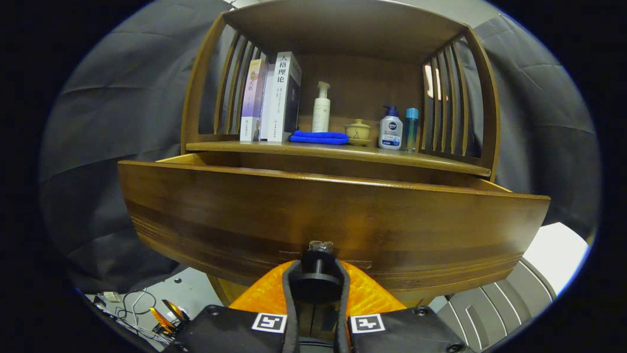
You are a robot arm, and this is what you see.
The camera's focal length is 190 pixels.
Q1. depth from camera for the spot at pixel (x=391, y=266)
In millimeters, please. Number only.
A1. 149

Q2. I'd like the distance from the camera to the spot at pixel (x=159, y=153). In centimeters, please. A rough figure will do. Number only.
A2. 68

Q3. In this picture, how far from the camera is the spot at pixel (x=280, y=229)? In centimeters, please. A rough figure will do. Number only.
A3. 15

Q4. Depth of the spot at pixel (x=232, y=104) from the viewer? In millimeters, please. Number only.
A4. 422

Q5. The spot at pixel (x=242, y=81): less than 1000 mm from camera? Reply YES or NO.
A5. YES

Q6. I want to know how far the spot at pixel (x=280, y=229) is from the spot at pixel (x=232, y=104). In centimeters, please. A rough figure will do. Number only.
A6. 41

